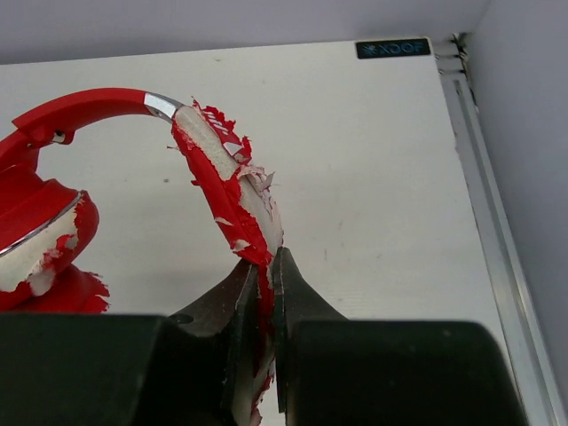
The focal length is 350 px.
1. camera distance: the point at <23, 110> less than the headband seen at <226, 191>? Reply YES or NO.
NO
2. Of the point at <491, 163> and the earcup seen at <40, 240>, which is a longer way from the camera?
the point at <491, 163>
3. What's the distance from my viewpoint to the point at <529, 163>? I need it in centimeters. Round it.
42 centimeters
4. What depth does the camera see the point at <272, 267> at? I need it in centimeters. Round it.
12 centimeters
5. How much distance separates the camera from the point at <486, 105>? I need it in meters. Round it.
0.49 meters
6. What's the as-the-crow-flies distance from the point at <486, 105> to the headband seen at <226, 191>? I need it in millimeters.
509 millimeters
